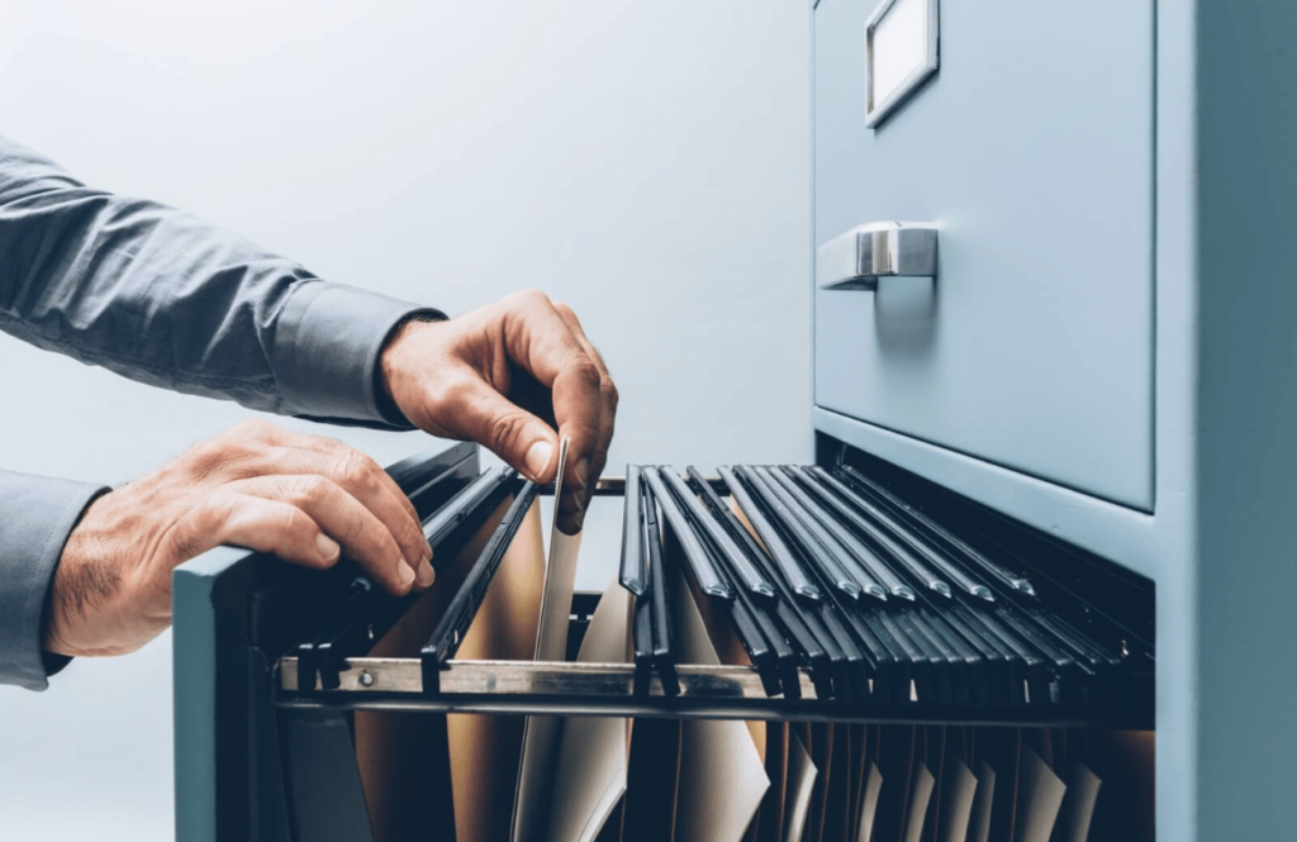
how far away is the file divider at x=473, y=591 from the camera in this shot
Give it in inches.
23.7 inches.
